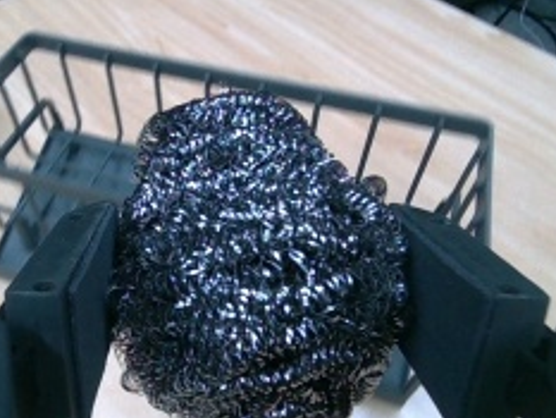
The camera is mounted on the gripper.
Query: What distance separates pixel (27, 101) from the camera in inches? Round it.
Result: 15 inches
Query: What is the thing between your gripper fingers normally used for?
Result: It is used for scrubbing stuck-on food and grime off pots and pans.
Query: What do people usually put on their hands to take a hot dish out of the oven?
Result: Oven mitts
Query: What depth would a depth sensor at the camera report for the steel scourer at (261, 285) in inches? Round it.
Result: 3 inches
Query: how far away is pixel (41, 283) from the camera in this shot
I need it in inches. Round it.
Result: 3 inches
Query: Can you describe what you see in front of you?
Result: I see a shiny metal scourer between my two dark gripper fingers, with a dark wire basket behind it on a light wooden surface.
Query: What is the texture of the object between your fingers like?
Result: Coarse, curly and wiry
